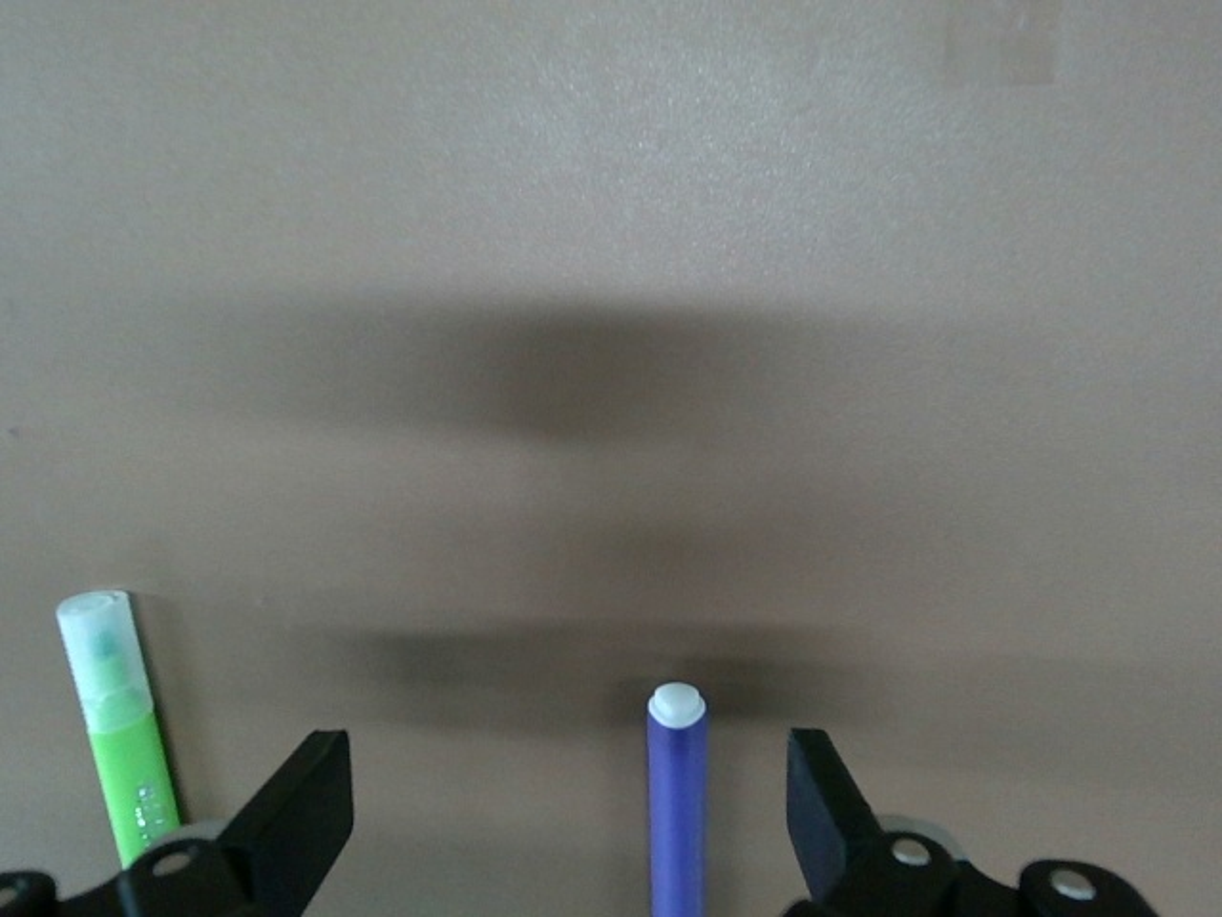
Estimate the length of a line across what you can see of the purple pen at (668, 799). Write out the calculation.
Real size ≈ 1.6 cm
Edges: (648, 799), (707, 799)
Size in the image = 707 - 648 = 59 px
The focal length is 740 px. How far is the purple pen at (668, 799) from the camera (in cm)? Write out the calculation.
Distance from the camera = focal length * real size / size in the image = 740 * 1.6 / 59 = 20.1 cm
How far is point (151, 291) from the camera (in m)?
0.174
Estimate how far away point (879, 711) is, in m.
0.199
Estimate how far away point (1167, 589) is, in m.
0.186
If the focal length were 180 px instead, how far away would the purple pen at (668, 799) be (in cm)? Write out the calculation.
Distance from the camera = focal length * real size / size in the image = 180 * 1.6 / 59 = 4.9 cm
